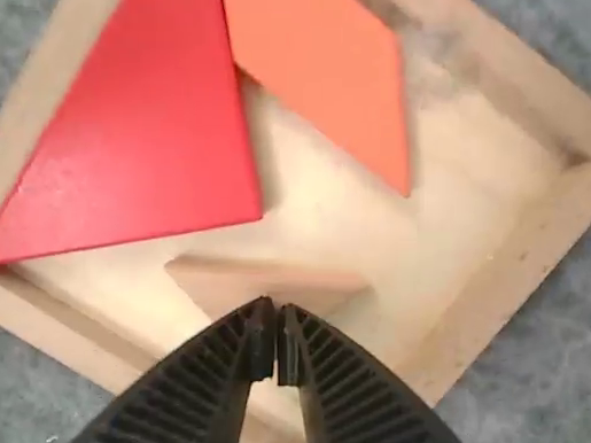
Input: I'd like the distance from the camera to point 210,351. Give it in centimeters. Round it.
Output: ~10 centimeters
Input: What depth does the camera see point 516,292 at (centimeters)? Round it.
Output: ~13 centimeters
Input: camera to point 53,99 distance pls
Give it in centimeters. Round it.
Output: ~12 centimeters
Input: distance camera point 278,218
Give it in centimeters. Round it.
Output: ~13 centimeters
